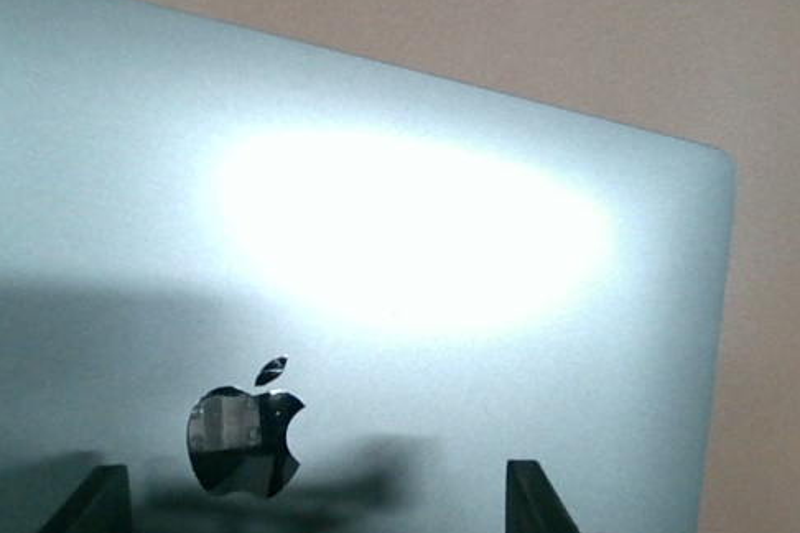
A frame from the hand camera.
<question>Check: the laptop lies to the left of the end effector? Return a boolean.</question>
<answer>true</answer>
<question>Let me know the depth of the laptop. Roughly is fine.</question>
<answer>6 in</answer>
<question>Given the wrist camera frame, should the end effector be moved up or down to point directly at the laptop?</question>
<answer>up</answer>
